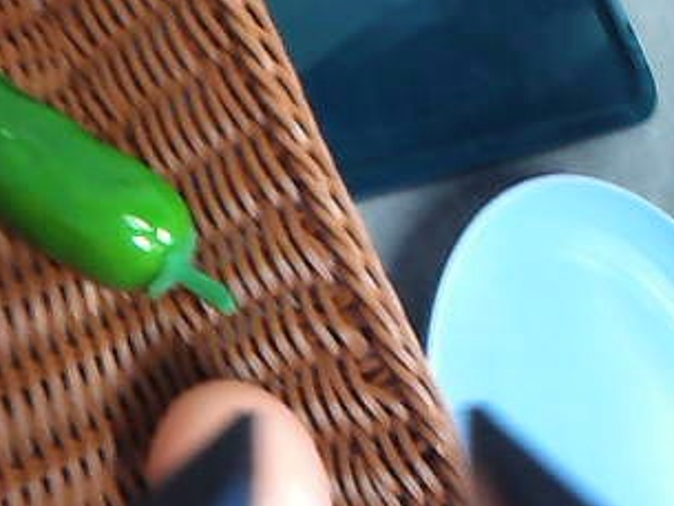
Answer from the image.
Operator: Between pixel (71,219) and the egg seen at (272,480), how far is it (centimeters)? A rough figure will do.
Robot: 8 cm
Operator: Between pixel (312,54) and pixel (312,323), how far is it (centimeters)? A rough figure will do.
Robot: 13 cm
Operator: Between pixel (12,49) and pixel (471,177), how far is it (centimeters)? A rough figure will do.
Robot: 18 cm
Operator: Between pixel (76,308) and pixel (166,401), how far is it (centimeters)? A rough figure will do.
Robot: 4 cm
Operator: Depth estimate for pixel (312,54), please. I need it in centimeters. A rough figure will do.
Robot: 37 cm
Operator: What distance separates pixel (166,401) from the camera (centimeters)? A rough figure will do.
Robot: 28 cm
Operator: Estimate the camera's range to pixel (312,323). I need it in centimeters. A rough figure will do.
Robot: 27 cm
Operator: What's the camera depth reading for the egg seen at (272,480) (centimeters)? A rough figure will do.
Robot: 25 cm
